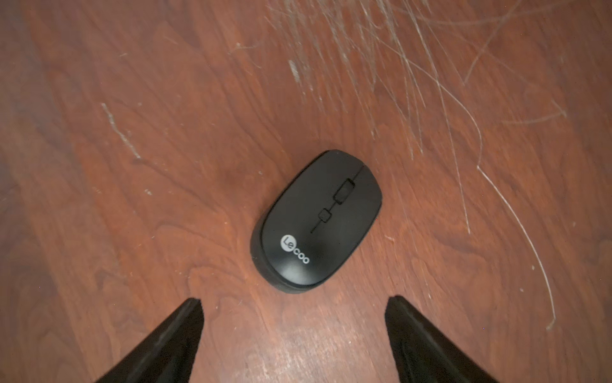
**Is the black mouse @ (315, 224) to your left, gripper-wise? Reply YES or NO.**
NO

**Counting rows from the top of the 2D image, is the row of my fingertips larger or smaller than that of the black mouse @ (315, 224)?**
larger

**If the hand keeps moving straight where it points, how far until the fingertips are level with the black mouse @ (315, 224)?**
5.0 cm

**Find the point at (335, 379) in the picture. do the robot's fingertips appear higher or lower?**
higher

